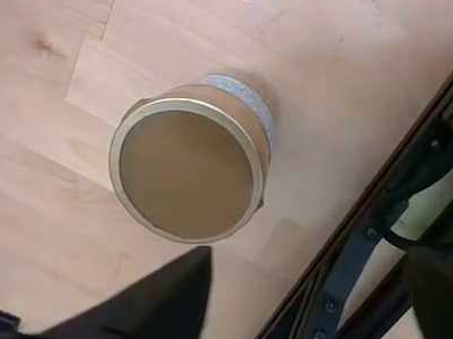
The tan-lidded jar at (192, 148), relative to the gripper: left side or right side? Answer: left
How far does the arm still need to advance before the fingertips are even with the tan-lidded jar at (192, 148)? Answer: 37 mm
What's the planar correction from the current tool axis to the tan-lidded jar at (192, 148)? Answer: left by 40 mm / up by 25 mm
